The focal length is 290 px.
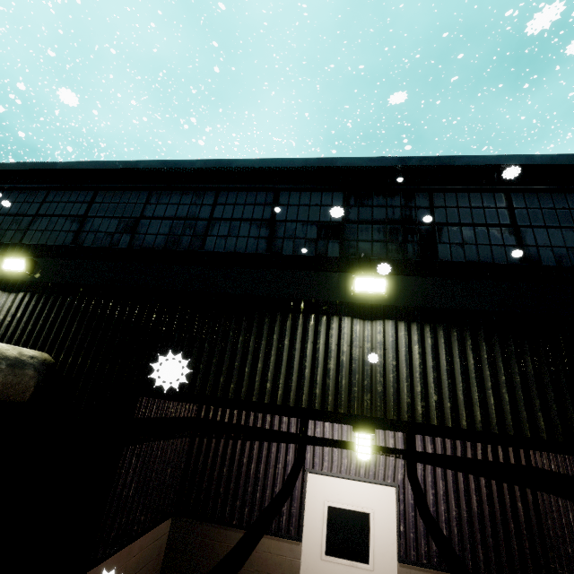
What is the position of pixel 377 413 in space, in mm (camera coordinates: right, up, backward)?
(1124, -1571, -3578)

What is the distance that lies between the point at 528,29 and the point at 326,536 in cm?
646

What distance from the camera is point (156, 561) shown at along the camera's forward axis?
4.70m

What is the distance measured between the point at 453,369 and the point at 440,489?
2.60 m

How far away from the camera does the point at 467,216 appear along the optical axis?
15.4 feet

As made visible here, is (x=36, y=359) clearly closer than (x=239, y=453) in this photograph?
Yes

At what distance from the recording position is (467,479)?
15.7ft

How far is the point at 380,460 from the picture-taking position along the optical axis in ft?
16.6

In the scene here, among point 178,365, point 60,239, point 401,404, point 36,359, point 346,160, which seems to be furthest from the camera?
point 60,239

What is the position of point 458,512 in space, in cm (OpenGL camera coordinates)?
(277, -364, -463)

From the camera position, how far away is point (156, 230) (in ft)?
17.8

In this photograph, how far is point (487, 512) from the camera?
4586 millimetres

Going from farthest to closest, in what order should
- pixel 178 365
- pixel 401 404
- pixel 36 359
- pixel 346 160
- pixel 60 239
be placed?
pixel 60 239
pixel 346 160
pixel 36 359
pixel 401 404
pixel 178 365

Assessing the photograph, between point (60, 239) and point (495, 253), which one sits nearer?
point (495, 253)

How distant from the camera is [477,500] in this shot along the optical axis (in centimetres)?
466

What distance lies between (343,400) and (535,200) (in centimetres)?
448

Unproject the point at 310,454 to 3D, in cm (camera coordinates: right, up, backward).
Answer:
(43, -305, -523)

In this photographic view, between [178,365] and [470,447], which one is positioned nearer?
[178,365]

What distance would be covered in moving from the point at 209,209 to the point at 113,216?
199cm

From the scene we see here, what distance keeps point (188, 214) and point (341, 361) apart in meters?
3.87

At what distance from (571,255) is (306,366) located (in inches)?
166

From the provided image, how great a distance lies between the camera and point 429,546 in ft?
14.8

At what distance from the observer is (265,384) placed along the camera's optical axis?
12.8 feet
